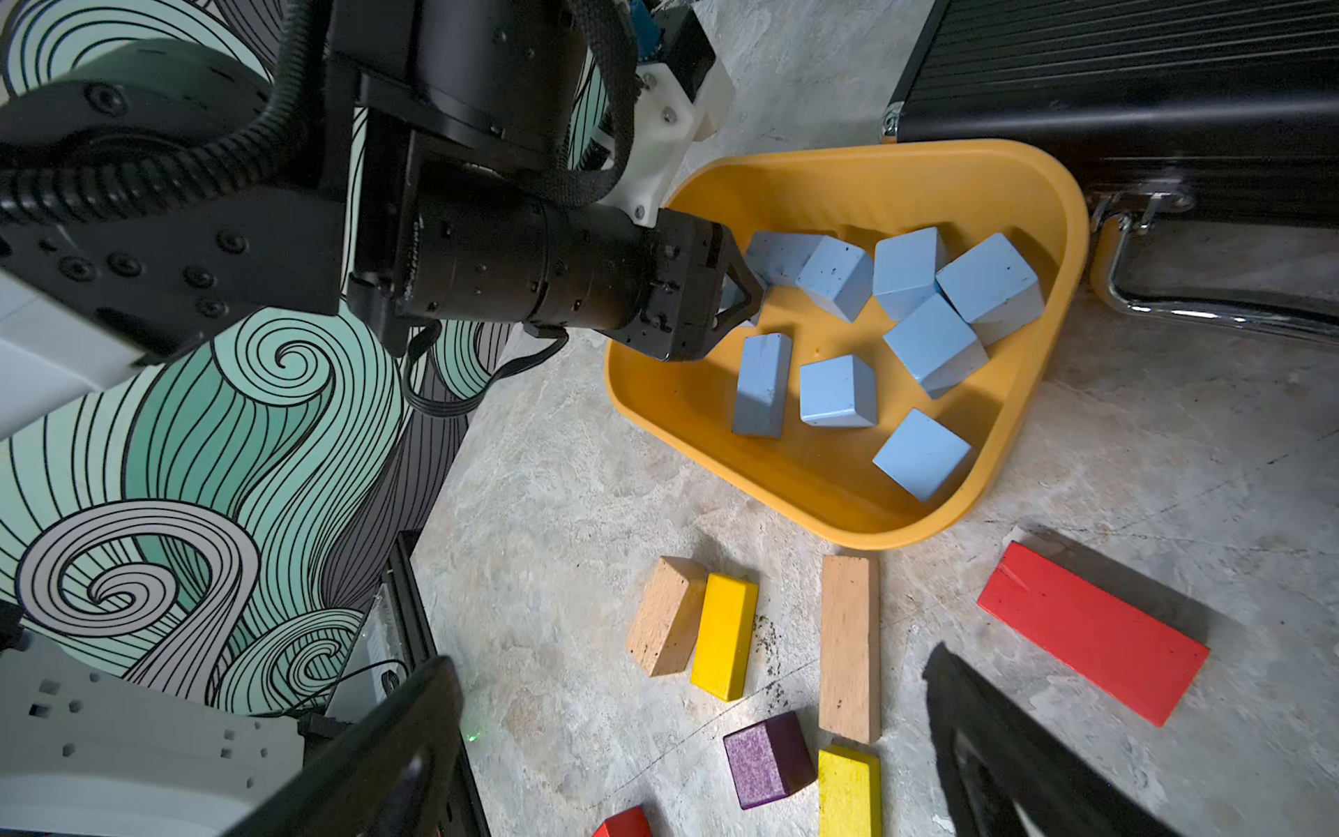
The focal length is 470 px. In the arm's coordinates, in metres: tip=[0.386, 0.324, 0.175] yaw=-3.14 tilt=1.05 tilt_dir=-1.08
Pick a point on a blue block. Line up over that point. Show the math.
Blue block: pixel (839, 393)
Going straight down, the gripper lands at: (918, 656)
Offset right in the picture ~ -0.008 m
Offset up in the picture ~ 0.112 m
Picture right, in the arm's axes = (cos(yaw), sin(yaw)) = (cos(-3.14), sin(-3.14)) = (-1.000, -0.002)
Picture up, in the arm's axes = (-sin(yaw), cos(yaw)) = (0.002, -1.000)
Move = offset right * picture right + offset up * picture up = -0.008 * (-1.000, -0.002) + 0.112 * (0.002, -1.000) = (0.008, -0.112) m
Target = tip + move = (0.386, 0.324) + (0.008, -0.112) = (0.394, 0.212) m
Distance to move = sqrt(0.008**2 + (-0.112)**2) = 0.112 m
Lined up to begin with (within 0.02 m)? 0.112 >= 0.02, so no
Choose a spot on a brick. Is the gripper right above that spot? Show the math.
Brick: pixel (932, 341)
Going straight down, the gripper lands at: (918, 656)
Offset right in the picture ~ 0.038 m
Offset up in the picture ~ 0.123 m
Picture right, in the arm's axes = (cos(yaw), sin(yaw)) = (cos(-3.14), sin(-3.14)) = (-1.000, -0.002)
Picture up, in the arm's axes = (-sin(yaw), cos(yaw)) = (0.002, -1.000)
Move = offset right * picture right + offset up * picture up = 0.038 * (-1.000, -0.002) + 0.123 * (0.002, -1.000) = (-0.038, -0.123) m
Target = tip + move = (0.386, 0.324) + (-0.038, -0.123) = (0.348, 0.201) m
Distance to move = sqrt((-0.038)**2 + (-0.123)**2) = 0.129 m
Lined up (within 0.02 m)? 0.129 >= 0.02, so no
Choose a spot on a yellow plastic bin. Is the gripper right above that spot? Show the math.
Yellow plastic bin: pixel (978, 187)
Going straight down, the gripper lands at: (918, 656)
Offset right in the picture ~ 0.070 m
Offset up in the picture ~ 0.175 m
Picture right, in the arm's axes = (cos(yaw), sin(yaw)) = (cos(-3.14), sin(-3.14)) = (-1.000, -0.002)
Picture up, in the arm's axes = (-sin(yaw), cos(yaw)) = (0.002, -1.000)
Move = offset right * picture right + offset up * picture up = 0.070 * (-1.000, -0.002) + 0.175 * (0.002, -1.000) = (-0.070, -0.175) m
Target = tip + move = (0.386, 0.324) + (-0.070, -0.175) = (0.316, 0.149) m
Distance to move = sqrt((-0.070)**2 + (-0.175)**2) = 0.188 m
Lined up (within 0.02 m)? 0.188 >= 0.02, so no
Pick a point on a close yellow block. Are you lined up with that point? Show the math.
Close yellow block: pixel (732, 597)
Going straight down, the gripper lands at: (918, 656)
Offset right in the picture ~ -0.091 m
Offset up in the picture ~ 0.025 m
Picture right, in the arm's axes = (cos(yaw), sin(yaw)) = (cos(-3.14), sin(-3.14)) = (-1.000, -0.002)
Picture up, in the arm's axes = (-sin(yaw), cos(yaw)) = (0.002, -1.000)
Move = offset right * picture right + offset up * picture up = -0.091 * (-1.000, -0.002) + 0.025 * (0.002, -1.000) = (0.091, -0.025) m
Target = tip + move = (0.386, 0.324) + (0.091, -0.025) = (0.477, 0.299) m
Distance to move = sqrt(0.091**2 + (-0.025)**2) = 0.094 m
Lined up (within 0.02 m)? 0.094 >= 0.02, so no
